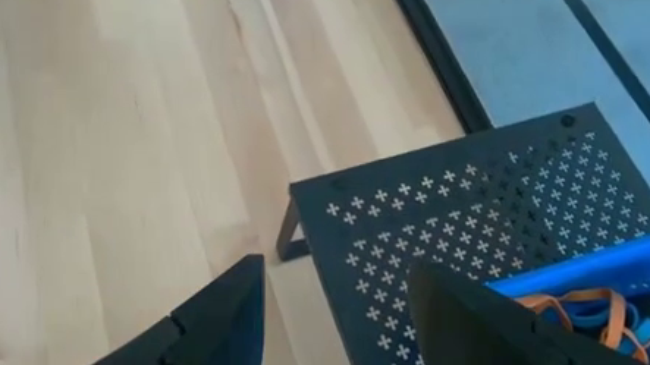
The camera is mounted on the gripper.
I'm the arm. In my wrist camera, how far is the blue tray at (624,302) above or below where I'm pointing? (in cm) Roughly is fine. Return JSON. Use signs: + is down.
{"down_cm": 8}
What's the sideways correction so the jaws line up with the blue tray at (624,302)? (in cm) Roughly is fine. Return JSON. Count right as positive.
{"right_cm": 16}
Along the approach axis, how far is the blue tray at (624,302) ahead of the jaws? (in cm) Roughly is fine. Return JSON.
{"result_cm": 11}
